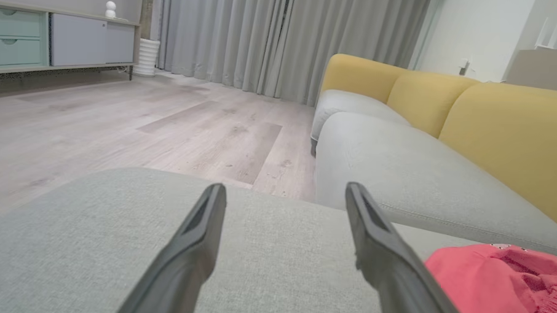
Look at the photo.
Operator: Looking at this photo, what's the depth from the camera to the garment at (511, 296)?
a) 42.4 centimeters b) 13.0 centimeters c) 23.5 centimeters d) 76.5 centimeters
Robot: c
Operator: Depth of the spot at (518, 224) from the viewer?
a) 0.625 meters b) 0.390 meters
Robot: a
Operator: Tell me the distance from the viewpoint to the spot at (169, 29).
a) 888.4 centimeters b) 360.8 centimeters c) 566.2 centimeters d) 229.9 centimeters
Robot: b
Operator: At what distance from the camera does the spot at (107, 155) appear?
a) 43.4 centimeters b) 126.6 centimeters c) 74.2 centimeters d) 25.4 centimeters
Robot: b
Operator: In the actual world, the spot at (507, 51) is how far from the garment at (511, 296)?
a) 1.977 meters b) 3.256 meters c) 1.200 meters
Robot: a
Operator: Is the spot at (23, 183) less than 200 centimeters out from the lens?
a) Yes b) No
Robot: a
